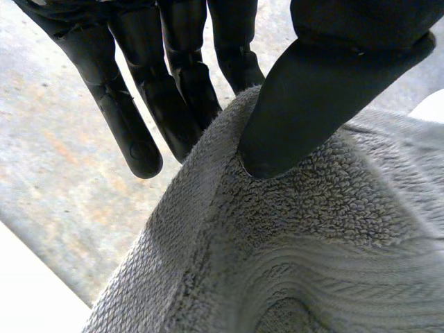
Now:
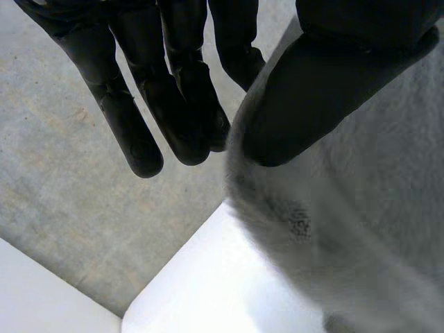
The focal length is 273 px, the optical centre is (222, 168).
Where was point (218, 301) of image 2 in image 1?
out of view
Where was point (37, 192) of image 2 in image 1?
[97, 243]
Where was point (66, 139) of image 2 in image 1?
[127, 198]
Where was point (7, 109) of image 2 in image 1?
[83, 171]
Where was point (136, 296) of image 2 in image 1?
out of view
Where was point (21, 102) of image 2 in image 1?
[94, 165]
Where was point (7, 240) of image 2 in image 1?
[67, 285]
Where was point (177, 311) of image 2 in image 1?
out of view
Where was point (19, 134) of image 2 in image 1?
[89, 192]
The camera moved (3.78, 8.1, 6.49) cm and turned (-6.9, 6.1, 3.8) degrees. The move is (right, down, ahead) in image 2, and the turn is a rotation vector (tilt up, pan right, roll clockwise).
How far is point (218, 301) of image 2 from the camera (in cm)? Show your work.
Same point in image 1: out of view, so can't triangulate
Depth by eye: about 46.2 cm
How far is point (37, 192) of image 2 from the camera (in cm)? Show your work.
Same point in image 1: (97, 243)
Lens distortion: small
Corrected for the turn = (97, 243) rotated by (6.9, -6.1, -3.8) degrees = (69, 221)
Disparity in x = 69 - 37 = 32 px
Pixels from centre = 69 - 222 = -153 px
Depth = (focal length * move right - pixels from centre * move ahead) / disparity = (273 * 3.78 - (-153) * 6.49) / 32 = (1031.94 - (-992.97)) / 32 = 2024.91 / 32 = 63.3 cm
